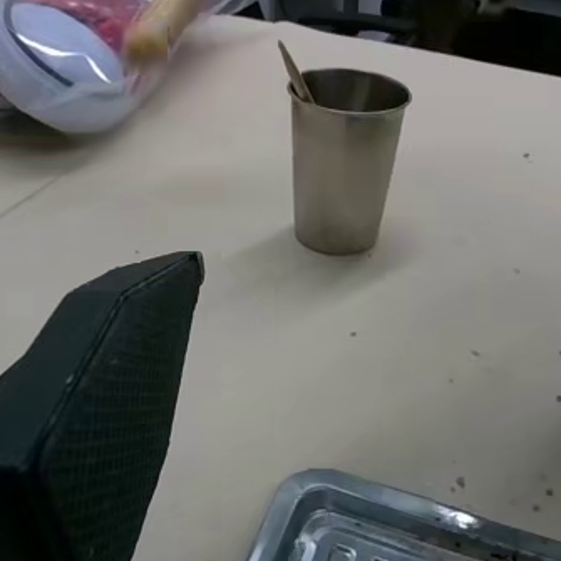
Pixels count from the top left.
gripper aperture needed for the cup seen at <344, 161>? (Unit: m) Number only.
0.051
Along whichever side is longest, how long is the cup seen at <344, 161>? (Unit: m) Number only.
0.098
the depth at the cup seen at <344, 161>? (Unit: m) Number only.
0.326
